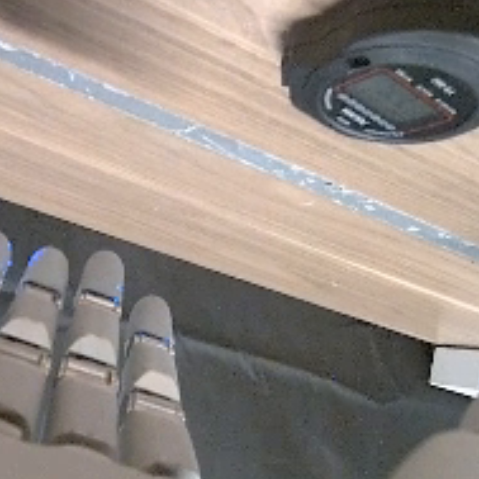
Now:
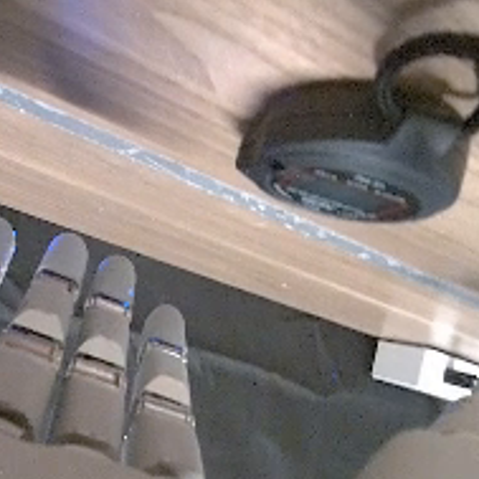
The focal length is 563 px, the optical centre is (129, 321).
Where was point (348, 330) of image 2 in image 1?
[404, 337]
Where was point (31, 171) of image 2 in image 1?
[92, 170]
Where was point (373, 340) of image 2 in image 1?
[430, 346]
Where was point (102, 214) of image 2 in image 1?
[155, 214]
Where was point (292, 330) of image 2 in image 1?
[345, 337]
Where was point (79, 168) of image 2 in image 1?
[138, 159]
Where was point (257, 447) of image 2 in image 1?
[314, 454]
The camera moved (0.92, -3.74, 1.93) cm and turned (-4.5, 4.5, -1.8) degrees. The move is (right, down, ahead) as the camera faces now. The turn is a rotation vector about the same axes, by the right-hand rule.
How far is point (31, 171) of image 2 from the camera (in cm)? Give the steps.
Match in image 1: (92, 170)
Lens distortion: small, but non-square pixels can throw off triangulation
Estimated depth ≈ 33.4 cm
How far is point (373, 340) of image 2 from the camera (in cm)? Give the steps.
Match in image 1: (430, 346)
Lens distortion: small
With the camera's turn undone = (430, 346) rotated by (4.5, -4.5, 1.8) degrees = (375, 310)
Shift in y = 310 − 340 = -30 px
Pixels from centre = 310 − 321 = -11 px
Depth = (focal length × move down − pixels from centre × move ahead) ÷ shift = (563 × (-3.74) − (-11) × 1.93) ÷ (-30) = (-2105.62 − (-21.23)) ÷ (-30) = -2084.39 ÷ (-30) = 69.5 cm
